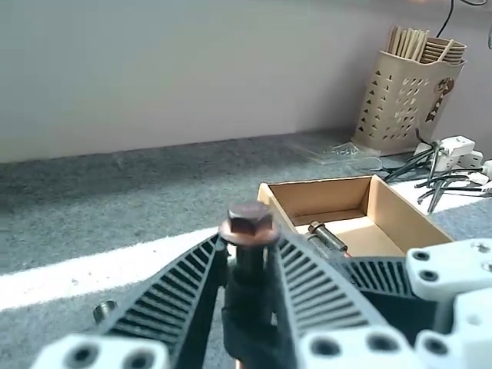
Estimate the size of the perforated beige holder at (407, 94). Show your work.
Actual span ≈ 15.2 cm
Edge pixels: (387, 154), (420, 63)
Span in pixels = √((420 - 387)² + (154 - 63)²) = 97 px
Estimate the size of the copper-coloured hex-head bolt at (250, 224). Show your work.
Actual span ≈ 1.7 cm
Edge pixels: (221, 228), (273, 221)
Span in pixels = √((273 - 221)² + (228 - 221)²) = 52 px
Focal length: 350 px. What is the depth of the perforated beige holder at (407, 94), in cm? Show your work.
Depth = focal length · actual span / span in pixels = 350 · 15.2 / 97 = 54.8 cm
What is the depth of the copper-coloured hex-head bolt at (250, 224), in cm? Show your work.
Depth = focal length · actual span / span in pixels = 350 · 1.7 / 52 = 11.4 cm
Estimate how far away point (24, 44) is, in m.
0.371
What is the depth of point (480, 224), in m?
0.452
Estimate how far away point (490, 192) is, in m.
0.527
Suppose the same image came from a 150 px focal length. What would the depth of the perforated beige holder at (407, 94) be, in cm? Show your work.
Depth = focal length · actual span / span in pixels = 150 · 15.2 / 97 = 23.5 cm
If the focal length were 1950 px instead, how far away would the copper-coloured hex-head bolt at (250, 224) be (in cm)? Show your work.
Depth = focal length · actual span / span in pixels = 1950 · 1.7 / 52 = 63.8 cm
